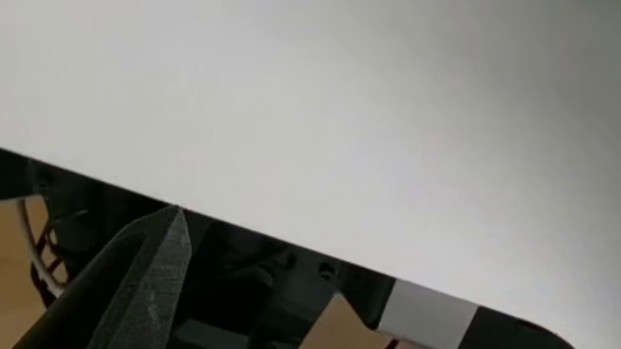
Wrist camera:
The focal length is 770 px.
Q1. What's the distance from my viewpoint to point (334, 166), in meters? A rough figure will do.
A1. 0.28 meters

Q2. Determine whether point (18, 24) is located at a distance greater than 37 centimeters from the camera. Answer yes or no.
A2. no

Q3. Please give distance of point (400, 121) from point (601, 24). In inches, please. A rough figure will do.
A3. 3 inches

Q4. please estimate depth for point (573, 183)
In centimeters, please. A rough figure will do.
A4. 25 centimeters

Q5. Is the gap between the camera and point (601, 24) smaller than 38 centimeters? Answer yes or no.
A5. yes

